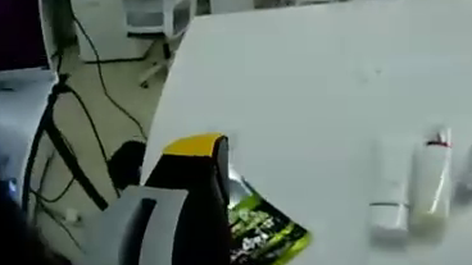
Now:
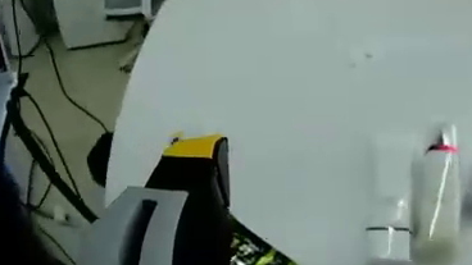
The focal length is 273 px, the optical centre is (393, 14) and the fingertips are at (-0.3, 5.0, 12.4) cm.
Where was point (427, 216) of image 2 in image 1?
[422, 196]
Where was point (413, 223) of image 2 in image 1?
[410, 200]
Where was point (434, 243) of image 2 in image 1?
[429, 219]
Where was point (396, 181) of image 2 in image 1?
[397, 169]
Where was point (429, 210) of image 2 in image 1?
[424, 191]
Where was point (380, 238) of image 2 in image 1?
[383, 212]
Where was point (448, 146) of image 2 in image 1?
[444, 143]
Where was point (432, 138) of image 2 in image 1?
[430, 136]
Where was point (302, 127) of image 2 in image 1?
[317, 128]
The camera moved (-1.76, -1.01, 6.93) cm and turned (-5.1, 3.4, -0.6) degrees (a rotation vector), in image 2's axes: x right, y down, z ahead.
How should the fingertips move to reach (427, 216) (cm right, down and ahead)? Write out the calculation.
Same point in image 1: (422, 196)
Lens distortion: too large to triangulate
Depth ≈ 19.3 cm
Right of the camera ≈ 3.1 cm
Down from the camera ≈ 18.2 cm
From the fingertips = (right, down, depth) - fingertips = (3.1, 18.2, 19.3) - (-0.3, 5.0, 12.4) = (3.4, 13.2, 6.9) cm
Between the fingers? no
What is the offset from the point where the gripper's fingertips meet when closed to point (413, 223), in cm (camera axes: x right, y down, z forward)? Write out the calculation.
Same point in image 1: (410, 200)
Lens distortion: too large to triangulate
Depth ≈ 19.4 cm
Right of the camera ≈ 1.9 cm
Down from the camera ≈ 19.2 cm
From the fingertips = (right, down, depth) - fingertips = (1.9, 19.2, 19.4) - (-0.3, 5.0, 12.4) = (2.2, 14.2, 7.0) cm
Between the fingers? no
